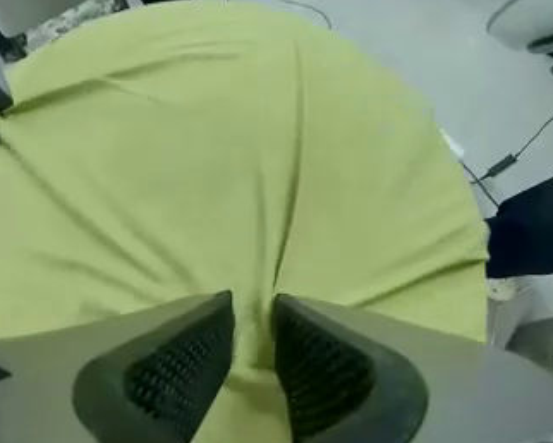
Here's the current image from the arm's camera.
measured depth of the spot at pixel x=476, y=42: 1258 mm.
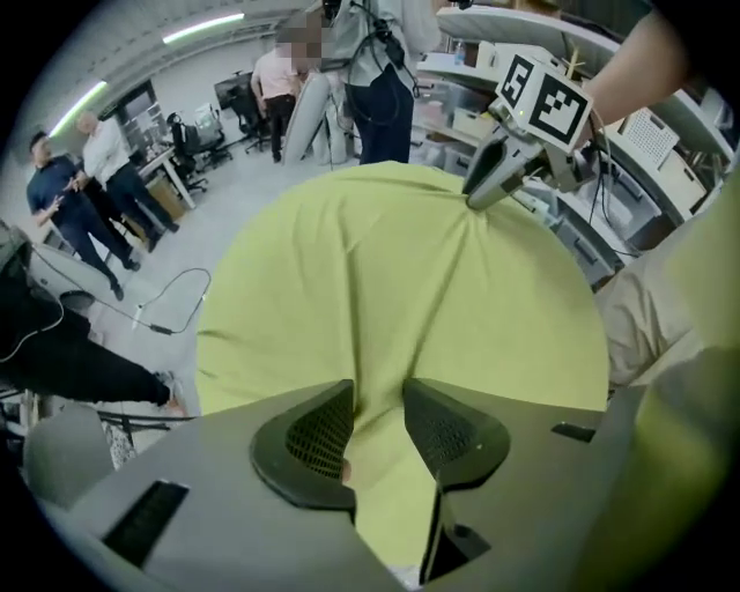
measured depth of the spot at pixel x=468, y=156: 875 mm.
